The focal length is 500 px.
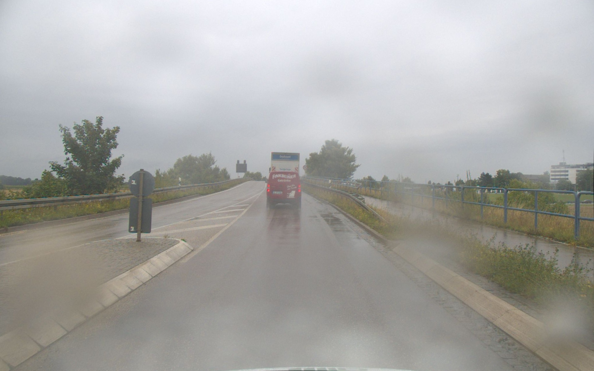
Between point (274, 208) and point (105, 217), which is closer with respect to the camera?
point (105, 217)

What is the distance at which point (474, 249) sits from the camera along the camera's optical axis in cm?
864

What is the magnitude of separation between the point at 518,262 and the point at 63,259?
7.39 m

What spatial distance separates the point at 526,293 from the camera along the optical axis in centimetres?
633

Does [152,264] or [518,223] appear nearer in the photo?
[152,264]

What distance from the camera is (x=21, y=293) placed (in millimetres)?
6035

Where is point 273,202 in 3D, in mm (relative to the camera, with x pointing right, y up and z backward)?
(-1458, -948, -25404)

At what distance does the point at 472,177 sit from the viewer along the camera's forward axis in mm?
19436

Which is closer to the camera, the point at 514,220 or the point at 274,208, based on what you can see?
the point at 514,220

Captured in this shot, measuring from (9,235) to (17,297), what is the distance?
10728mm

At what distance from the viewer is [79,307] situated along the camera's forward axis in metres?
5.63

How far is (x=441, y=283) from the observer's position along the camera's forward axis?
792 cm

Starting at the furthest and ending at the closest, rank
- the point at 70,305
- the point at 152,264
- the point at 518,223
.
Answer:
the point at 518,223, the point at 152,264, the point at 70,305

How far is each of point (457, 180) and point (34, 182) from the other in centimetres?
1911

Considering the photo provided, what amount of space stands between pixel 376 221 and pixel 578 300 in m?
12.4

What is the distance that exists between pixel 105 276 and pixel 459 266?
18.8 feet

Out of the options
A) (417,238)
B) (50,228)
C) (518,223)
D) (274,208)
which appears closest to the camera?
(417,238)

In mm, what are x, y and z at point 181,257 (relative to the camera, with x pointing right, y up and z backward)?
(-2401, -1422, -9955)

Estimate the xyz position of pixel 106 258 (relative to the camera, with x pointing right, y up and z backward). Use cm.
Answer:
(-347, -129, -888)

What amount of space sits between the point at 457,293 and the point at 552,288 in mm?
1552

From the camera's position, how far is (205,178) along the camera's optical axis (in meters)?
62.7

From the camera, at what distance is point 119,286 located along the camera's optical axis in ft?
22.6

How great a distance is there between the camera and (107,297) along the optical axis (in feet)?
20.9
